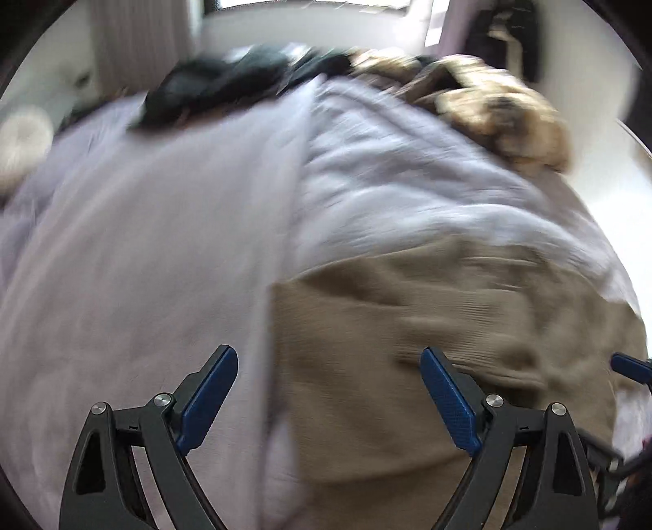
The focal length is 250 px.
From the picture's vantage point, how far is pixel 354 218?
0.885ft

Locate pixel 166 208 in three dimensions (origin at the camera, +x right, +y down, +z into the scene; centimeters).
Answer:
(-20.3, -8.8, 26.3)

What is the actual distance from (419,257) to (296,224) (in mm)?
136

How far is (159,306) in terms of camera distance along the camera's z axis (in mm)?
203

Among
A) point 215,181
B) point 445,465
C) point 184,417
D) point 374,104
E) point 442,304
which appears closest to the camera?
point 184,417

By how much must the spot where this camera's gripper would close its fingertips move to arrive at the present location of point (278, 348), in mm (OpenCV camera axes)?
(-38, 20, 57)

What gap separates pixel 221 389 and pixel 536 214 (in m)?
0.470

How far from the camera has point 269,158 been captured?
12.90 inches

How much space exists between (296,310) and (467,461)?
7.96 inches

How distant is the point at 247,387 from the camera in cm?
17.5

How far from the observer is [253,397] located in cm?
17.3

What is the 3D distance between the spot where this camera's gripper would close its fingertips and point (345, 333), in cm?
7.3

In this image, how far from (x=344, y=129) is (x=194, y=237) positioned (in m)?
0.311

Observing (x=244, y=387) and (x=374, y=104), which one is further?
(x=374, y=104)

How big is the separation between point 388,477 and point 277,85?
28.31 inches

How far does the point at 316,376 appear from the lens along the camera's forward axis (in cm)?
17.8

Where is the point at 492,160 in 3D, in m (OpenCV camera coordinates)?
(0.332, -0.237, 0.387)

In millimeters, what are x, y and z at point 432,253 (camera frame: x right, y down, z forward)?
(108, -25, 242)

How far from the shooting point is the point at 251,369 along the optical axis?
18.4 cm

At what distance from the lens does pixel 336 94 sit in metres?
0.445

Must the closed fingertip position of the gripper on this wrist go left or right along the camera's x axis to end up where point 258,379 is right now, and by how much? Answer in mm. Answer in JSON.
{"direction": "left", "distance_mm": 54}

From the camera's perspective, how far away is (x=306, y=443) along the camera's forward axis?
0.482 feet

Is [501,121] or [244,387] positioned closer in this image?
[244,387]

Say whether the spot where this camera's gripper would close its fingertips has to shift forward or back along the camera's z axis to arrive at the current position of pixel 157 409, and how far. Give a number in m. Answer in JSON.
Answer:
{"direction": "back", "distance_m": 0.069}

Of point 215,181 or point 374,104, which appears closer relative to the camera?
point 215,181

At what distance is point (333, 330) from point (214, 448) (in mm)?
137

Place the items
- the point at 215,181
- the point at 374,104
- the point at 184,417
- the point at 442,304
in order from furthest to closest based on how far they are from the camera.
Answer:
1. the point at 374,104
2. the point at 215,181
3. the point at 442,304
4. the point at 184,417
